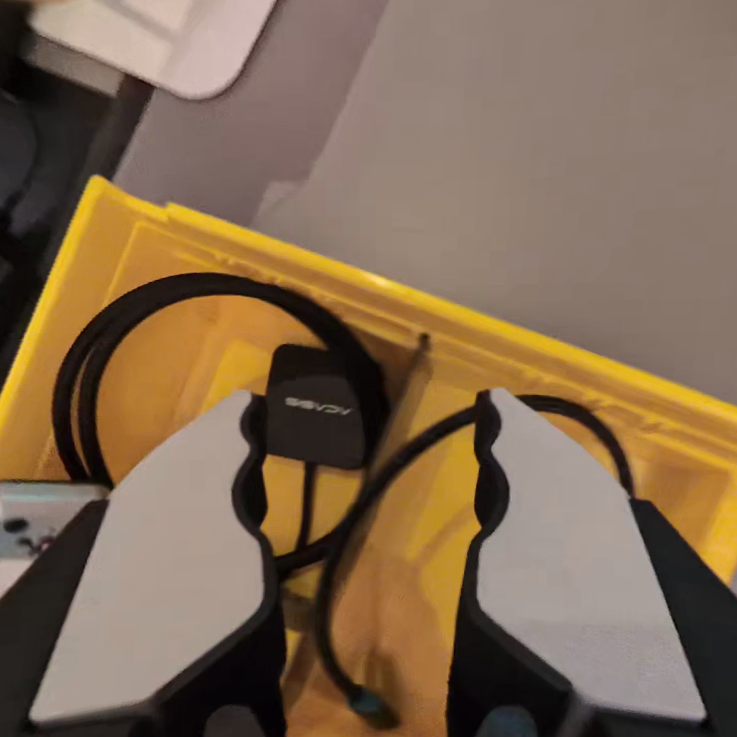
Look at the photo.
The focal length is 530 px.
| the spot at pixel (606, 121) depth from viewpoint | 29.5 cm. |
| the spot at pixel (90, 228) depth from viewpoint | 22.3 cm. |
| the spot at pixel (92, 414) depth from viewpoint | 22.6 cm. |
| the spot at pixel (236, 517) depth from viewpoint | 8.4 cm. |
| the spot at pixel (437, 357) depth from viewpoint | 24.0 cm. |
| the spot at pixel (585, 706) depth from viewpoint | 5.6 cm. |
